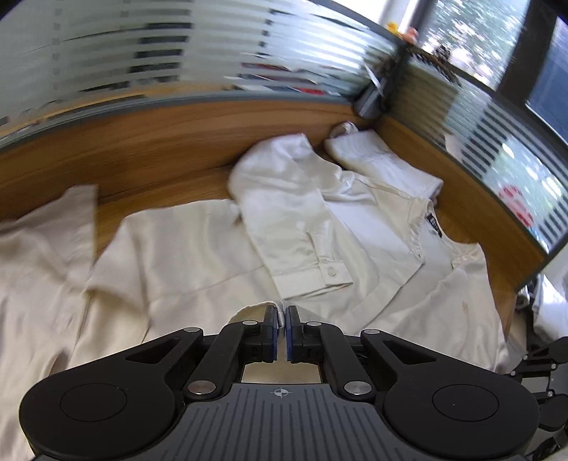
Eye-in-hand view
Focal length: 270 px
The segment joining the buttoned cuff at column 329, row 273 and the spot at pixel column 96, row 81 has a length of 39.3 cm.
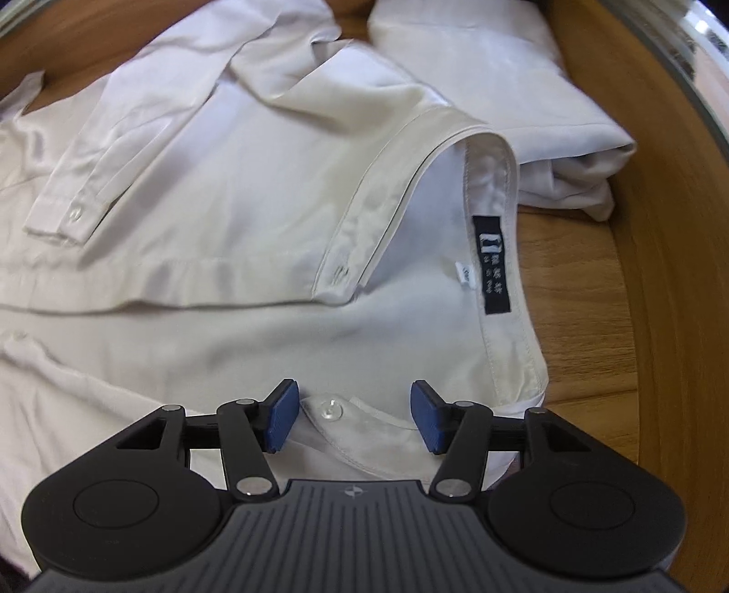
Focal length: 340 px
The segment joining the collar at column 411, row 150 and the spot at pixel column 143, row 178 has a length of 17.7 cm.
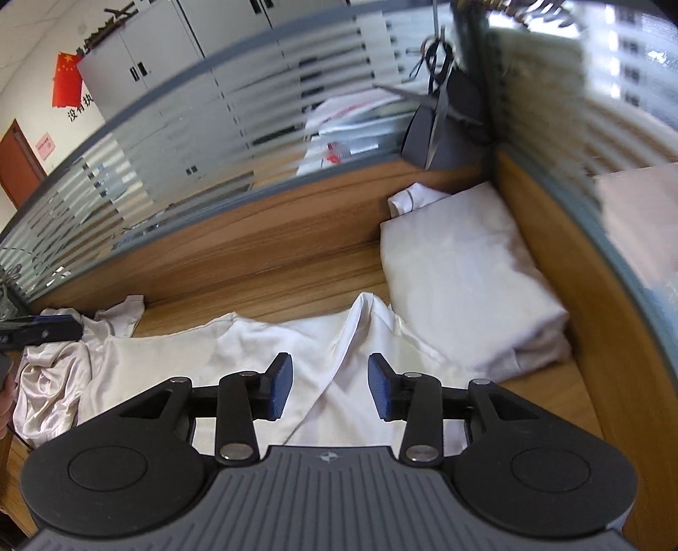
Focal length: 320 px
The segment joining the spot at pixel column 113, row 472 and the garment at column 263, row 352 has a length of 35.4 cm.
